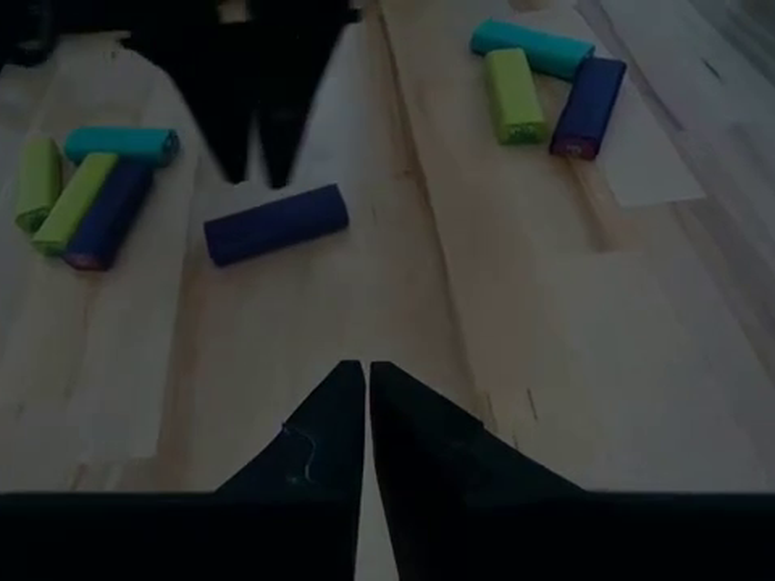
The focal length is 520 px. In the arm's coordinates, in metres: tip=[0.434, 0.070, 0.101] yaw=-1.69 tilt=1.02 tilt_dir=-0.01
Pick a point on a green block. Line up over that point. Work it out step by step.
Green block: at (50, 239)
Going straight down, the gripper lands at: (398, 517)
Error right in the picture ≈ -0.179 m
Error up in the picture ≈ 0.150 m
Picture right, in the arm's axes = (cos(yaw), sin(yaw)) = (cos(-1.69), sin(-1.69)) = (-0.119, -0.993)
Picture up, in the arm's axes = (-sin(yaw), cos(yaw)) = (0.993, -0.119)
Move = error right × picture right + error up × picture up = -0.179 × (-0.119, -0.993) + 0.150 × (0.993, -0.119) = (0.170, 0.160) m
Target = tip + move = (0.434, 0.070) + (0.170, 0.160) = (0.604, 0.230) m
Distance to move = √(0.170² + 0.160²) = 0.233 m
Lined up already (within 0.02 m)? 0.233 ≥ 0.02, so no
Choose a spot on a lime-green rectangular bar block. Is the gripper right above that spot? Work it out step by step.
Lime-green rectangular bar block: at (41, 184)
Going straight down, the gripper lands at: (398, 517)
Error right in the picture ≈ -0.201 m
Error up in the picture ≈ 0.199 m
Picture right, in the arm's axes = (cos(yaw), sin(yaw)) = (cos(-1.69), sin(-1.69)) = (-0.119, -0.993)
Picture up, in the arm's axes = (-sin(yaw), cos(yaw)) = (0.993, -0.119)
Move = error right × picture right + error up × picture up = -0.201 × (-0.119, -0.993) + 0.199 × (0.993, -0.119) = (0.222, 0.176) m
Target = tip + move = (0.434, 0.070) + (0.222, 0.176) = (0.656, 0.246) m
Distance to move = √(0.222² + 0.176²) = 0.283 m
Lined up (within 0.02 m)? 0.283 ≥ 0.02, so no
